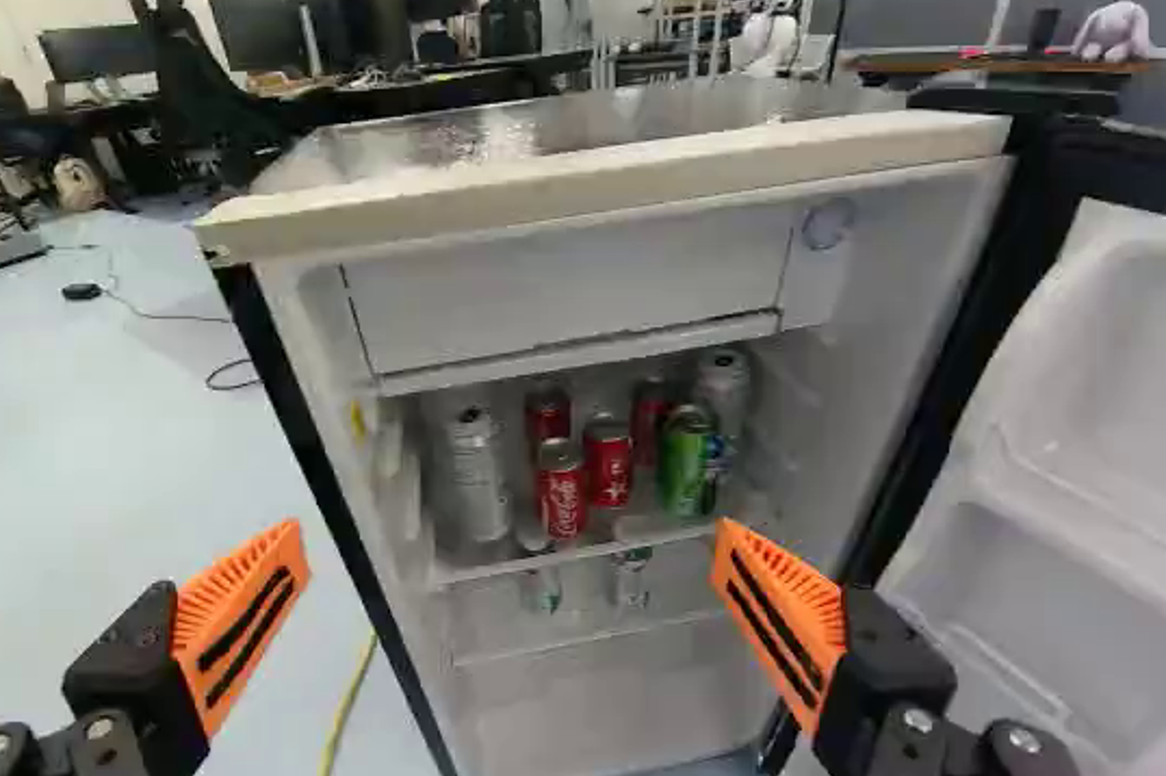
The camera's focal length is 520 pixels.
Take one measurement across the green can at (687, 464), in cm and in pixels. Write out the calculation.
Real span ≈ 12.5 cm
Endpoints: (687, 404), (687, 516)
Apparent span = 516 - 404 = 112 px
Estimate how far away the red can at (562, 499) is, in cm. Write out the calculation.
Real span ≈ 11.1 cm
Endpoints: (562, 438), (562, 538)
Apparent span = 538 - 438 = 100 px
Distance from the camera = focal length · real span / apparent span = 520 · 11.1 / 100 = 57.7 cm
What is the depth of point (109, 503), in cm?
132.4
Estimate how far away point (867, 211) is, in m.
0.38
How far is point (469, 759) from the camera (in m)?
0.67
